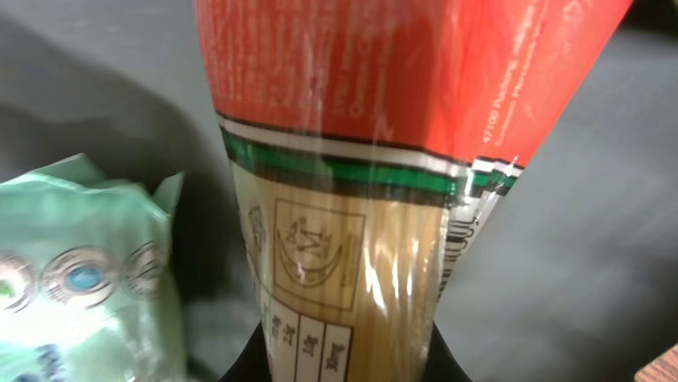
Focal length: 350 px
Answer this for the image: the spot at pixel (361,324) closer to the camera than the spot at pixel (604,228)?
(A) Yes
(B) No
A
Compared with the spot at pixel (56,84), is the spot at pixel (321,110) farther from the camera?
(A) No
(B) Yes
A
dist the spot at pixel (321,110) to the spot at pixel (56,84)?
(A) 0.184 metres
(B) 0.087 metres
B
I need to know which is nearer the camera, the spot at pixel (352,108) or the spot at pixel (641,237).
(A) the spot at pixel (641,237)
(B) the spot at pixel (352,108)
B
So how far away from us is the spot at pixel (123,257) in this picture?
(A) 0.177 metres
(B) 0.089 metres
B
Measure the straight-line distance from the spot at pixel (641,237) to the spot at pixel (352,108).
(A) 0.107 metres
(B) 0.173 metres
A
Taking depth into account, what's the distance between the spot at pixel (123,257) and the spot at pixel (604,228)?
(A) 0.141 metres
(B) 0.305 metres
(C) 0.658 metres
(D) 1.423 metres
A
